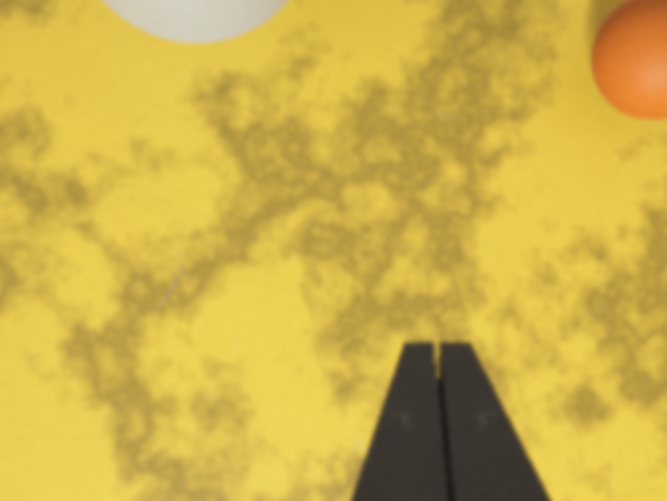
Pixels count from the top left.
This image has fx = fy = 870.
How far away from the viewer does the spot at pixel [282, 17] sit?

11.4 in

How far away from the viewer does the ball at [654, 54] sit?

10.0 in

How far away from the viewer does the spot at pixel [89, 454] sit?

10.8 in

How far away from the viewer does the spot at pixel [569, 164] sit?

11.3 in

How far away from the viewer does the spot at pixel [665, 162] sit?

11.4 in

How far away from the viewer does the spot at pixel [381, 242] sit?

11.2 in

